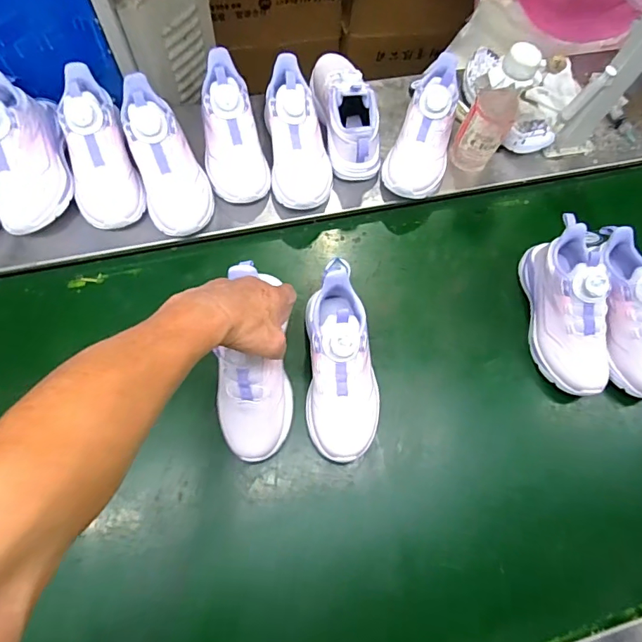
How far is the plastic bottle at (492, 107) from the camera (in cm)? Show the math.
Opposite edges: (527, 43), (459, 169)
Physical span ~ 19.9 cm
Apparent span = sqrt((527 - 459)**2 + (169 - 43)**2) = 143 px
Focal length ~ 470 px
Depth = focal length * physical span / apparent span = 470 * 19.9 / 143 = 65.4 cm
